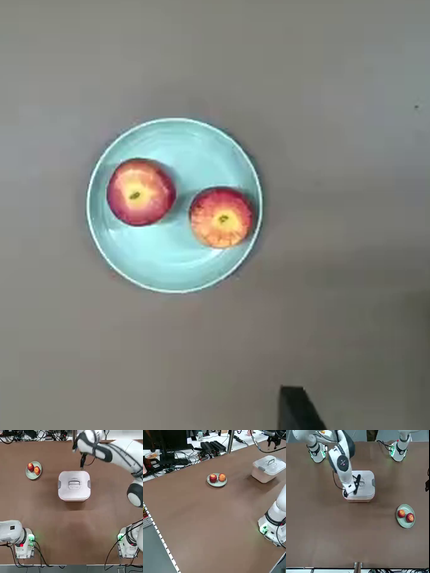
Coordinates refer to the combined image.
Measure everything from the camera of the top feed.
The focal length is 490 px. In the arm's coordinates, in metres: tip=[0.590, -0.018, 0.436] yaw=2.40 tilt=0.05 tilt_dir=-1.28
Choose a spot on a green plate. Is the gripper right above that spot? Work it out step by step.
Green plate: pixel (175, 273)
Spot straight below the gripper: (177, 239)
Error right in the image ~ -0.002 m
Error up in the image ~ -0.040 m
Image right, in the arm's axes = (cos(yaw), sin(yaw)) = (cos(2.40), sin(2.40)) = (-0.737, 0.675)
Image up, in the arm's axes = (-sin(yaw), cos(yaw)) = (-0.675, -0.737)
Move = error right * image right + error up * image up = -0.002 * (-0.737, 0.675) + (-0.040) * (-0.675, -0.737) = (0.028, 0.028) m
New position = tip + move = (0.590, -0.018) + (0.028, 0.028) = (0.618, 0.010) m
Length of the move = sqrt(0.028**2 + 0.028**2) = 0.040 m
Lined up (within 0.02 m)? 0.040 >= 0.02, so no
